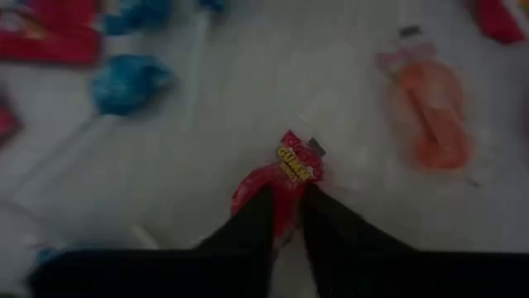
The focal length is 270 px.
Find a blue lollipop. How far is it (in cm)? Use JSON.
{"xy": [128, 83], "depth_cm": 10.3}
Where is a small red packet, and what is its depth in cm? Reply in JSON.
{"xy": [291, 165], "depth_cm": 10.5}
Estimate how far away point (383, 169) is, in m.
0.113
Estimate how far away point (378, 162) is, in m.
0.113
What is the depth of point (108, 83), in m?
0.102
